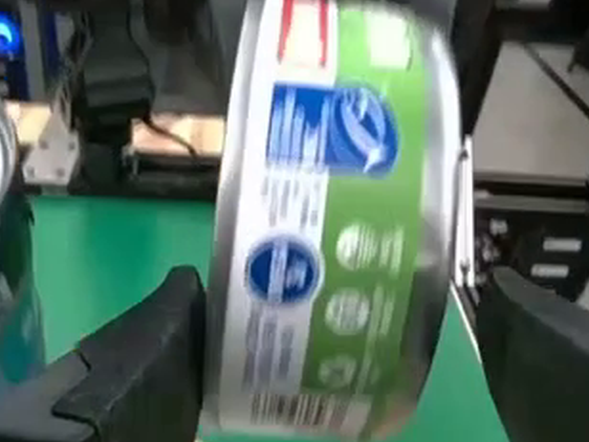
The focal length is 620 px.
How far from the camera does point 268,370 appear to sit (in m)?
0.096

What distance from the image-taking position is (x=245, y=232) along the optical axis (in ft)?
0.294

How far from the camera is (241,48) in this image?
0.094 metres

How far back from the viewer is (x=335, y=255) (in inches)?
3.55

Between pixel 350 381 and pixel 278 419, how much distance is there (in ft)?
0.051

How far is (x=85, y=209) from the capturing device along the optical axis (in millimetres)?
641

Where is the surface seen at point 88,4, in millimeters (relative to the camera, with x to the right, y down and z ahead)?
(-65, -68, 190)

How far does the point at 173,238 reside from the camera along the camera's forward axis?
625 millimetres

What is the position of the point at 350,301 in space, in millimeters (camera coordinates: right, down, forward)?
(8, 12, 92)

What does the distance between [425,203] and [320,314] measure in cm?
2.2

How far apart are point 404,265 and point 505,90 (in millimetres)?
3164

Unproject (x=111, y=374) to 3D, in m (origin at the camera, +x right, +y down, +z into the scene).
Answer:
(-0.020, 0.017, 0.068)

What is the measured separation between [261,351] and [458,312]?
0.530 m

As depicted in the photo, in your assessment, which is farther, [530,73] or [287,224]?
[530,73]

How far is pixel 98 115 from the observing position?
0.589m

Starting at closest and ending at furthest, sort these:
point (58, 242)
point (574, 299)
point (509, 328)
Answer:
point (509, 328)
point (58, 242)
point (574, 299)

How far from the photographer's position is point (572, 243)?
0.740 meters

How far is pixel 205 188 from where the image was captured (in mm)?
668

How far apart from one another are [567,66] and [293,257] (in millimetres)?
3698

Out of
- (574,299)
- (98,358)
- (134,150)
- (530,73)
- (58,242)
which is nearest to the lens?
(98,358)

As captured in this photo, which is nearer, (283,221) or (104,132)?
(283,221)

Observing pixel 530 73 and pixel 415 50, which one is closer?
pixel 415 50

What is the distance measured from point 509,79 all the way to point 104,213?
2.897m
